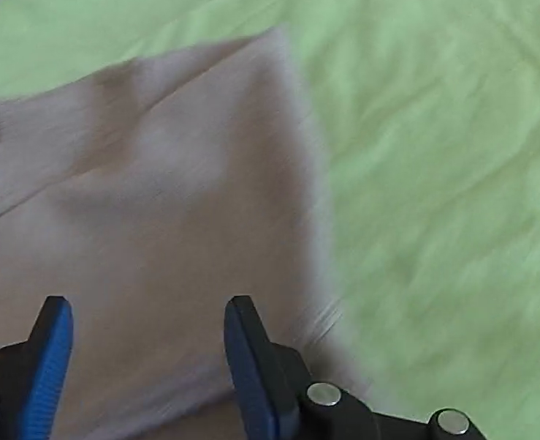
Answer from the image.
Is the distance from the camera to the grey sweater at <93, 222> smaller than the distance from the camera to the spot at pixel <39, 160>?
Yes.
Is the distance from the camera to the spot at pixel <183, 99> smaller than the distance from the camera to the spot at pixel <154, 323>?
No.
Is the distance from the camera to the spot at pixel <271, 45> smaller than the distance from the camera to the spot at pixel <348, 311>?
No.
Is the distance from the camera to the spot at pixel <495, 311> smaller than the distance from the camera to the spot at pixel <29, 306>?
Yes.
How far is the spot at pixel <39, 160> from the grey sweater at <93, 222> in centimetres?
7.1 cm.
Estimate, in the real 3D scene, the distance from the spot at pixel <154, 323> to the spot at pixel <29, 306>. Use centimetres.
7.5 cm.
